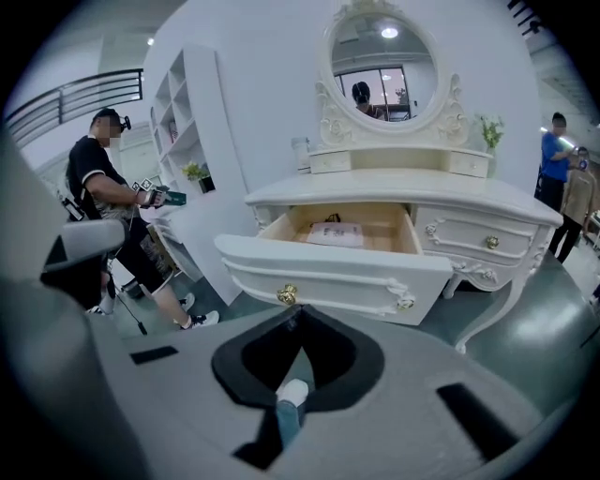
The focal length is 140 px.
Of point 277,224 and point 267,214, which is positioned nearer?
point 277,224

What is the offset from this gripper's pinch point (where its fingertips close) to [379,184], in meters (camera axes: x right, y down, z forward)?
(0.183, -0.170, 0.182)

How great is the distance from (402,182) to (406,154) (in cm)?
29.3

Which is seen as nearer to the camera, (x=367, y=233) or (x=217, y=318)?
(x=367, y=233)

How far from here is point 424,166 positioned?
0.43m

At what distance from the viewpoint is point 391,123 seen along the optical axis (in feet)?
1.41

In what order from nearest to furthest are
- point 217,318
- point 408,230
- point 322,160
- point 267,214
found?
point 408,230 → point 267,214 → point 322,160 → point 217,318

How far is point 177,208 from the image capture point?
720mm

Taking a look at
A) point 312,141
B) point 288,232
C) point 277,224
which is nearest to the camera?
point 277,224

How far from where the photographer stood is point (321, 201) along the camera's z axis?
320 mm

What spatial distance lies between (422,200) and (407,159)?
371mm

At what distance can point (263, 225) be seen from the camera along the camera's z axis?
486 millimetres

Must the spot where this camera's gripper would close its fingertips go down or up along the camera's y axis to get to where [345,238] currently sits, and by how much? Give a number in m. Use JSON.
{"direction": "up", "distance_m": 0.045}

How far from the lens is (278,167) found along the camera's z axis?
81.6cm

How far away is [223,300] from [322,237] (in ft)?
3.08

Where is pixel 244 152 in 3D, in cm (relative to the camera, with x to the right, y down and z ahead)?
(-40.4, -57.9, 85.6)

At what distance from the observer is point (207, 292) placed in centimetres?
107.2

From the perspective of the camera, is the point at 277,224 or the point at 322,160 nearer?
the point at 277,224

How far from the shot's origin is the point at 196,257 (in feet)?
2.38

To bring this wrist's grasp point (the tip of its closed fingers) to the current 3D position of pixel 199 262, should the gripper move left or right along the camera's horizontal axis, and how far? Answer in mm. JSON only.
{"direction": "left", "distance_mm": 624}

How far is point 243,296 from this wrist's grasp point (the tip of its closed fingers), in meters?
1.07

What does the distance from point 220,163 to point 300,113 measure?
1.917ft

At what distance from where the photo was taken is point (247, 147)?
82.5 centimetres

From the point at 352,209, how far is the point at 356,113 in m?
0.45

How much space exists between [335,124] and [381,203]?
44.2cm

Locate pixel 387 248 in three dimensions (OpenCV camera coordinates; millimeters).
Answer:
(206, 32, 310)

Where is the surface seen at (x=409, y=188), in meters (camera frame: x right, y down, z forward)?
(0.214, -0.093, 0.235)
